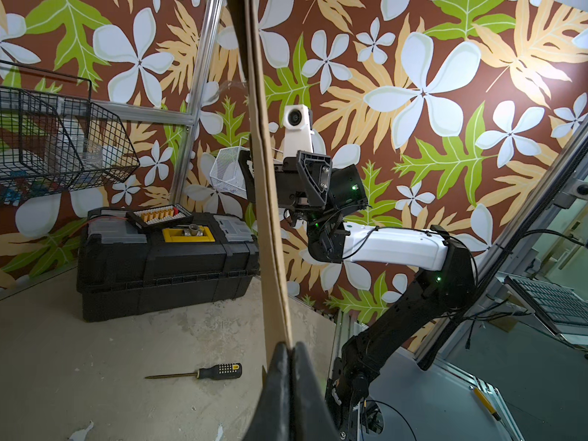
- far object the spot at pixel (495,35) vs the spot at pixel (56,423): the spot at pixel (495,35)
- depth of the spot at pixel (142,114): 658 millimeters
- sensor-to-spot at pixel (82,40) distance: 482 millimeters
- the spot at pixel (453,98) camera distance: 629 millimeters
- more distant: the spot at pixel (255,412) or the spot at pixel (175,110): the spot at pixel (175,110)
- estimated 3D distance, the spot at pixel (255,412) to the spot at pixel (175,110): 905 millimeters
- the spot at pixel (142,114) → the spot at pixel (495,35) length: 894 millimeters
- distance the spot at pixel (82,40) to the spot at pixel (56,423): 643 millimeters
